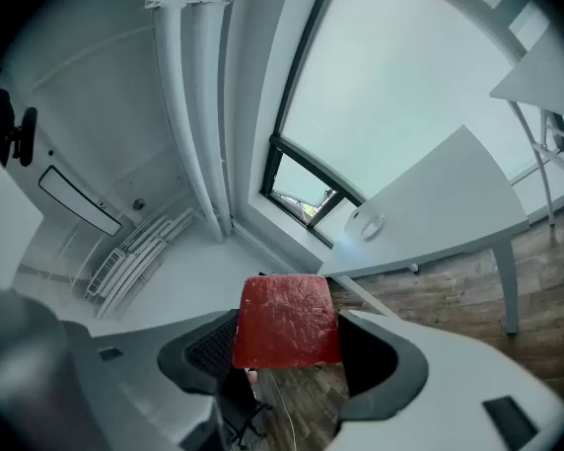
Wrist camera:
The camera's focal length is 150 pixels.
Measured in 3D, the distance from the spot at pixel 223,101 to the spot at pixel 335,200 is 4.3 feet.
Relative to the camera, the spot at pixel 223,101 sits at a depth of 2.9 feet.
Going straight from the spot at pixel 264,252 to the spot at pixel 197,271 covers 4.2 feet.
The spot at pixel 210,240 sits 8.8 feet from the camera.
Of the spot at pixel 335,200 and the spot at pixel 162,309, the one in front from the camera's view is the spot at pixel 335,200.
